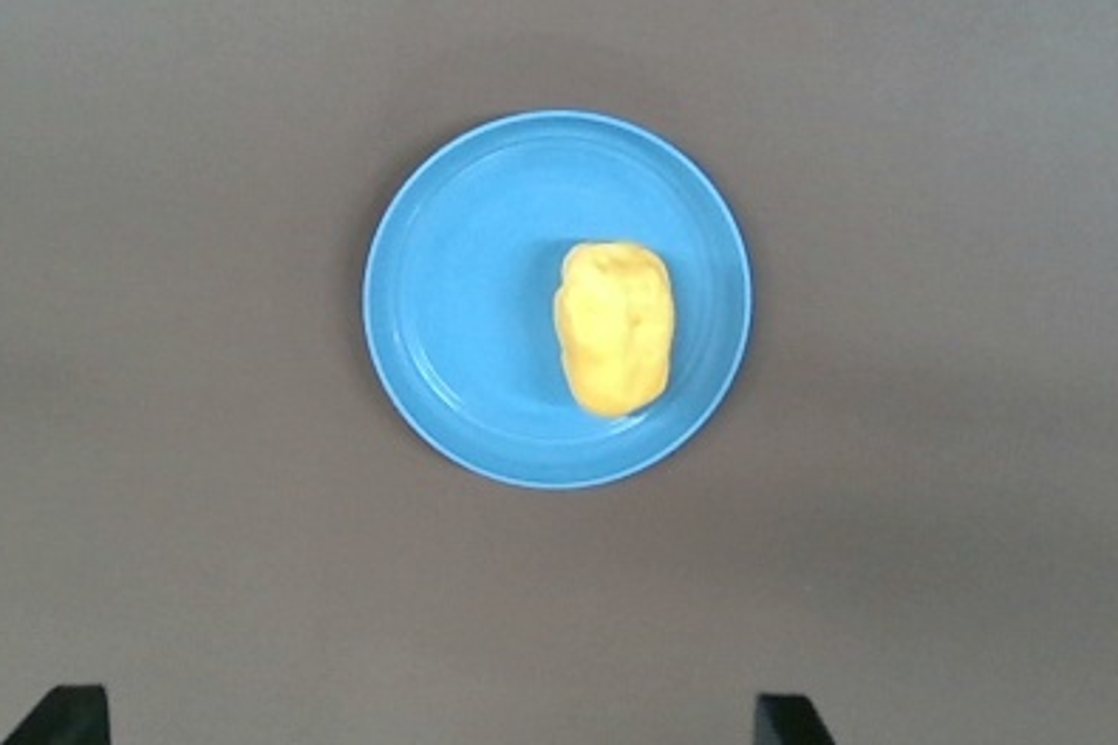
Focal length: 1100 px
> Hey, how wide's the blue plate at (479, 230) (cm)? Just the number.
19.8
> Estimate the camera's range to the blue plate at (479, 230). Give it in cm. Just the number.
56.8
